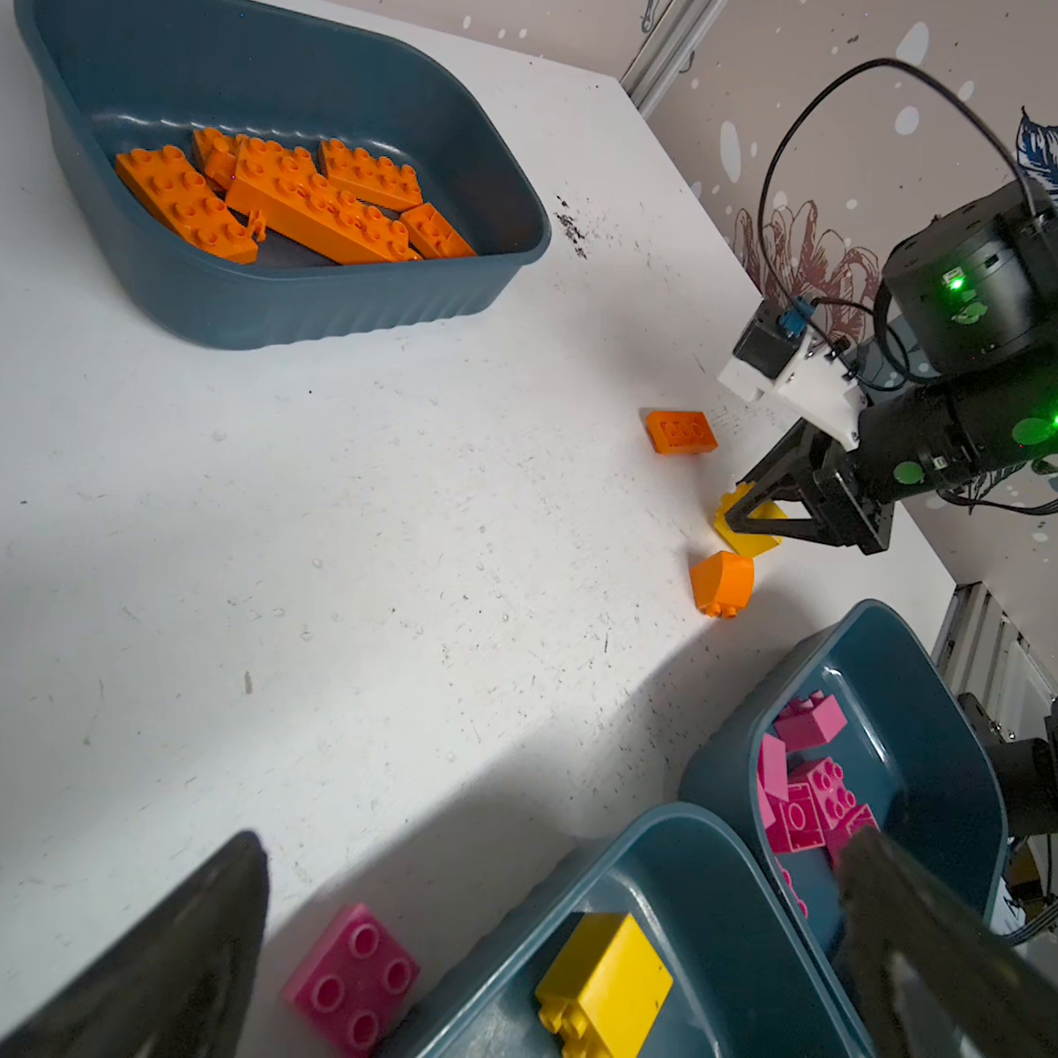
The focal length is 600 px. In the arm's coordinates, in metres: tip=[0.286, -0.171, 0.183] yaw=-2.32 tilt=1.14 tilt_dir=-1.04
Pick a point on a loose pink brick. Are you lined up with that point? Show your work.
Loose pink brick: at (353, 975)
Where the gripper would land, going straight down: (295, 911)
Gap right in the picture ≈ 0.018 m
Gap up in the picture ≈ -0.018 m
Picture right, in the arm's axes = (cos(yaw), sin(yaw)) = (cos(-2.32), sin(-2.32)) = (-0.681, -0.732)
Picture up, in the arm's axes = (-sin(yaw), cos(yaw)) = (0.732, -0.681)
Move = gap right × picture right + gap up × picture up = 0.018 × (-0.681, -0.732) + (-0.018) × (0.732, -0.681) = (-0.025, -0.001) m
New position = tip + move = (0.286, -0.171) + (-0.025, -0.001) = (0.261, -0.172) m
Distance to move = √((-0.025)² + (-0.001)²) = 0.025 m
Lined up (within 0.02 m)? 0.025 ≥ 0.02, so no
